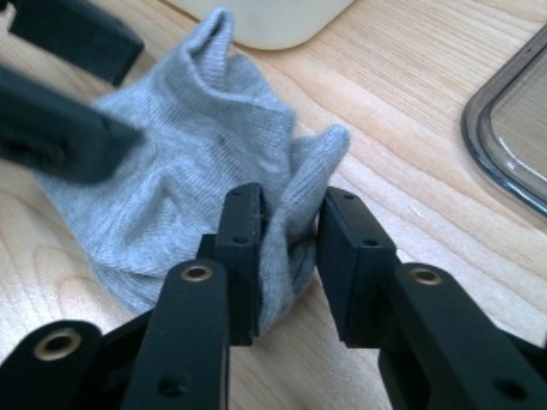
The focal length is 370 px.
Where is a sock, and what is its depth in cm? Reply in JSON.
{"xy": [195, 163], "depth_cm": 10.9}
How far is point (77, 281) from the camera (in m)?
0.115
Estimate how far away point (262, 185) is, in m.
0.100
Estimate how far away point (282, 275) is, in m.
0.085
